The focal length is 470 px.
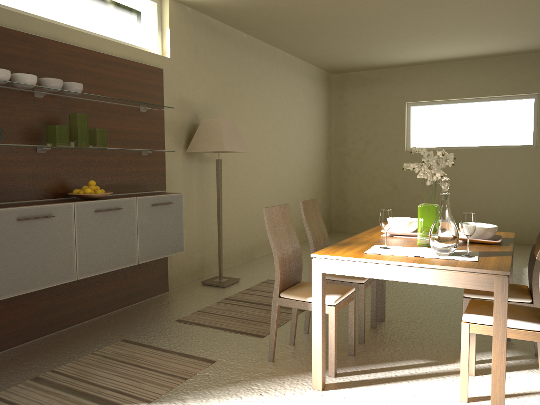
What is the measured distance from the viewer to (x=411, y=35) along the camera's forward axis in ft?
20.3

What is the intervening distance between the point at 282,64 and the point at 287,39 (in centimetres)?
64

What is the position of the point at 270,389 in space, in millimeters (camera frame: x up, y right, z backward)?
(-1079, 5, -2700)

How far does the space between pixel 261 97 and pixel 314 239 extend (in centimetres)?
341

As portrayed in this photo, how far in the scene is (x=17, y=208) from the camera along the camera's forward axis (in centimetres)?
298

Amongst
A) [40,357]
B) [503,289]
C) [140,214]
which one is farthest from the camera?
[140,214]

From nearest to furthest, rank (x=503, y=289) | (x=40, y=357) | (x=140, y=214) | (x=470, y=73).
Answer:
(x=503, y=289) < (x=40, y=357) < (x=140, y=214) < (x=470, y=73)

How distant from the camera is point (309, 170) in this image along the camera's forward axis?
8.00 meters

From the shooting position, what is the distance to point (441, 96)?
7916 mm

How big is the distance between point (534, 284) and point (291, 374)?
1.57 meters

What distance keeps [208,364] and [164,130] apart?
250 centimetres

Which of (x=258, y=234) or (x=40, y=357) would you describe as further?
(x=258, y=234)

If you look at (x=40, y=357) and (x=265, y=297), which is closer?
(x=40, y=357)

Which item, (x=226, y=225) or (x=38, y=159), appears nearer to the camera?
(x=38, y=159)

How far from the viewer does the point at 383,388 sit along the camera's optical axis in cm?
270

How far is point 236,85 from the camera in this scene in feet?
19.4

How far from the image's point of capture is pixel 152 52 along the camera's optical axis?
4703mm

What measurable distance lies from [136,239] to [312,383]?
1972mm

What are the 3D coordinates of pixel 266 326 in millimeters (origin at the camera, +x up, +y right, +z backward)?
(-994, -27, -3743)

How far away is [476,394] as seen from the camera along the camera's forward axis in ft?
8.62

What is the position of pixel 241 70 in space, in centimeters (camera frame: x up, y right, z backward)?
(169, -36, -599)

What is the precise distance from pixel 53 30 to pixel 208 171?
89.7 inches

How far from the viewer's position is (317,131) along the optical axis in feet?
27.0
